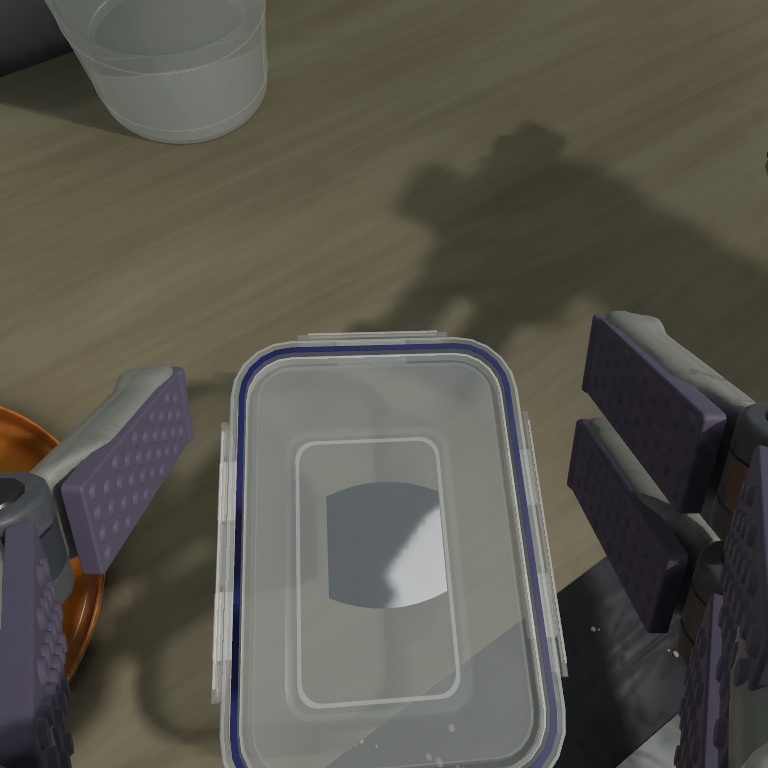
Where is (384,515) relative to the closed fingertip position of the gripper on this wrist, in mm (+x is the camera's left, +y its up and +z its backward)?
(0, -33, -64)

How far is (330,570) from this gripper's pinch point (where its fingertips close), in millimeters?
76

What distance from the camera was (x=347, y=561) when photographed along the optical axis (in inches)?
7.39

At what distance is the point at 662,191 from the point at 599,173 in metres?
0.036

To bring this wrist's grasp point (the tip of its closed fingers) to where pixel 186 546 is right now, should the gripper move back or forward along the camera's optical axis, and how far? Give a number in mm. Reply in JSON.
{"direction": "forward", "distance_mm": 120}

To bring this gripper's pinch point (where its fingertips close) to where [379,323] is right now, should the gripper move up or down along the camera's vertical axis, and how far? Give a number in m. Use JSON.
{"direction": "up", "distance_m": 0.039}

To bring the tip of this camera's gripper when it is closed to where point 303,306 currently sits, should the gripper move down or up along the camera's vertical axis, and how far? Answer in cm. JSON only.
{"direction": "up", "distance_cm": 4.7}

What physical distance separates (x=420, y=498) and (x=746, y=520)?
0.131m

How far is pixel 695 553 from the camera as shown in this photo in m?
0.103

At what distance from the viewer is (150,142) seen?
32.3cm

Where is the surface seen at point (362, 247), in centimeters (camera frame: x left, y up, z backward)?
(1.1, 7.0, -30.9)

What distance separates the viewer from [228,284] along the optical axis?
0.970 feet

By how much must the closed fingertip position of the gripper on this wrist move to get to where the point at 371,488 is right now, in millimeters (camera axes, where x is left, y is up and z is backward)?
(4, -25, -66)

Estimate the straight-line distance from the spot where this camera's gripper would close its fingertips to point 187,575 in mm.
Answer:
157

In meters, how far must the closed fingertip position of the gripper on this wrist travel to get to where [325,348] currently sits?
0.085

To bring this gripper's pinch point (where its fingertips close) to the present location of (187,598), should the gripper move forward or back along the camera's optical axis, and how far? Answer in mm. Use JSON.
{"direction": "forward", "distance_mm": 113}

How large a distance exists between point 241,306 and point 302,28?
191 millimetres

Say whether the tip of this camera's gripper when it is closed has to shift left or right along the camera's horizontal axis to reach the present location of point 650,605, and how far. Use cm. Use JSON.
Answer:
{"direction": "right", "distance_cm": 4.7}

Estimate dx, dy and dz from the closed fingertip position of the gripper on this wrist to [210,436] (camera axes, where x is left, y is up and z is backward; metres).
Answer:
(0.077, -0.014, -0.138)

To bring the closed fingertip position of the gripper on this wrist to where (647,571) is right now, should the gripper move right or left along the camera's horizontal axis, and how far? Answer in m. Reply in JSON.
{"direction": "right", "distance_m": 0.046}
